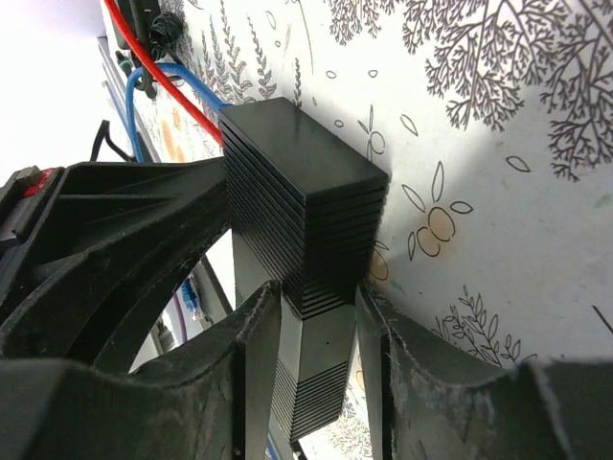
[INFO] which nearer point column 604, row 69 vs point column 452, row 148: Point column 604, row 69.
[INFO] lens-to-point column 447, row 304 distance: 115 mm.
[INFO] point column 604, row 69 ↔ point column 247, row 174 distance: 108 mm.
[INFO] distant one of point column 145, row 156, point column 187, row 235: Point column 145, row 156.
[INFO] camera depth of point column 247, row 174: 148 mm.
